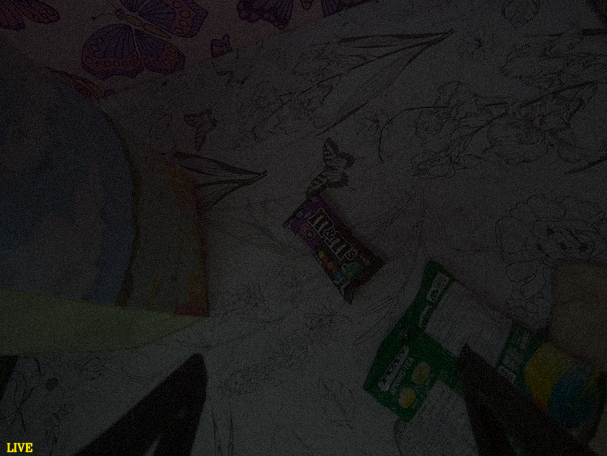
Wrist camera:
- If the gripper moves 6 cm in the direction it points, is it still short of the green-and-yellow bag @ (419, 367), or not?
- yes
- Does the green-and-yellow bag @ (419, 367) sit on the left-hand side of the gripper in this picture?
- no
